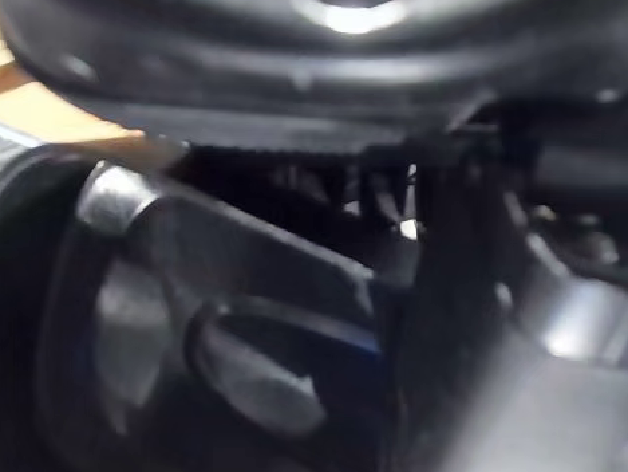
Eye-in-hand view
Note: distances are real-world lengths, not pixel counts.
What's the distance between point (153, 432) and point (233, 297)?
=> 3.9 cm
Length of the straight line joining point (31, 410) and the dark housing at (210, 331)?
=> 4.9 cm
What's the camera depth reading for point (59, 256)?
=> 9.3 cm
The dark housing at (210, 331) — depth?
=> 9.2 cm
5 cm — is point (233, 297) closer than that to the camera?
=> no
Can you measure point (4, 455) to point (472, 183)?
=> 11.6 cm
Check if point (391, 43) is closer to camera than point (31, 410).
=> yes
distance camera point (472, 183)
=> 5.1 cm
